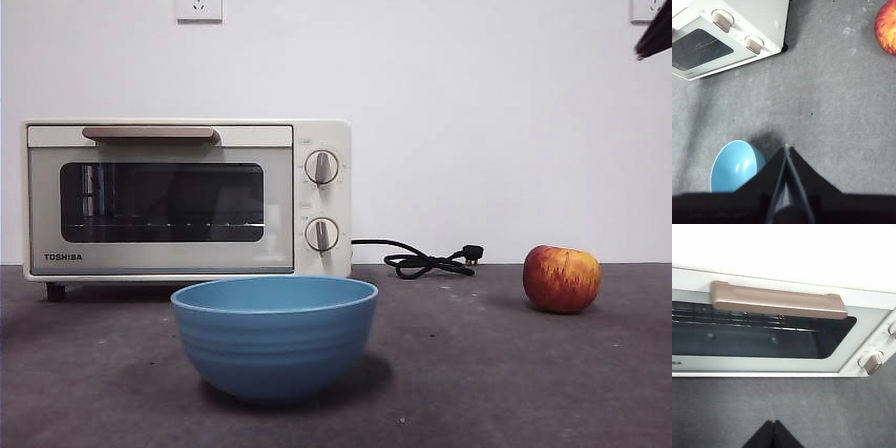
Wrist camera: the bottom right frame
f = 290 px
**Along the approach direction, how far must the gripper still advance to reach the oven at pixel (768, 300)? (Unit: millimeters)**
about 172 mm

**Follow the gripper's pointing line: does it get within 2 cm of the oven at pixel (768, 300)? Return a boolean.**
false

